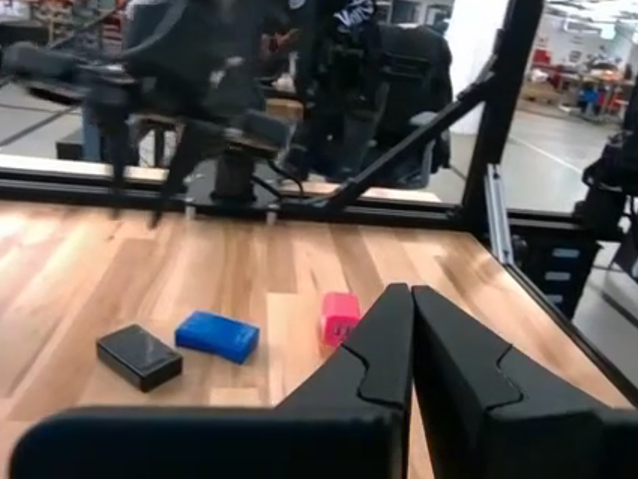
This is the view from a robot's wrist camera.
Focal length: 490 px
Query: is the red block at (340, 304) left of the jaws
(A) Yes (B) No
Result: (A)
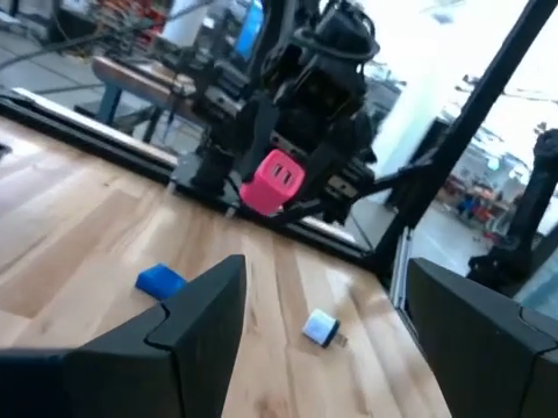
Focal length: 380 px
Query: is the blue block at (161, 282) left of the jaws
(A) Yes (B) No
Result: (A)
